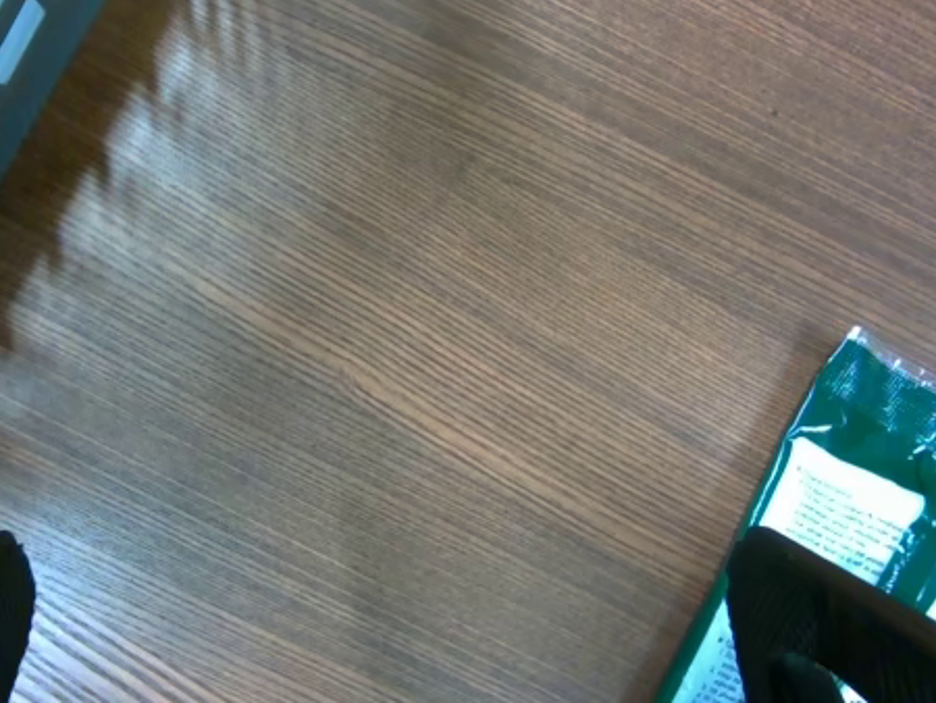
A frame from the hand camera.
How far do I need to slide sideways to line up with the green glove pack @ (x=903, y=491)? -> Looks like 19.3 centimeters to the right.
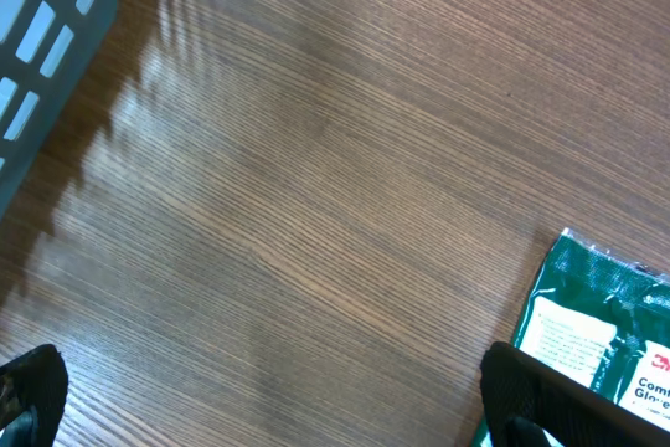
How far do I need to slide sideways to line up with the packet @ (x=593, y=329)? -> Looks like 19.8 centimeters to the right.
